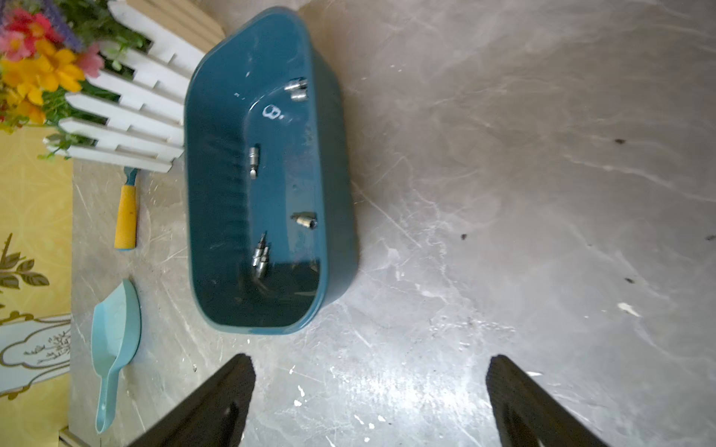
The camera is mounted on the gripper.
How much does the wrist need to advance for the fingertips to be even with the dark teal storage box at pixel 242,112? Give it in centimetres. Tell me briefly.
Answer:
Roughly 25.7 cm.
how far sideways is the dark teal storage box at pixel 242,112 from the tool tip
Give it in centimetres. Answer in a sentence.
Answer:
It comes to 14.8 cm to the left.
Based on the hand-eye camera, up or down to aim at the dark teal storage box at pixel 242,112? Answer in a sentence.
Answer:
That's a move up.
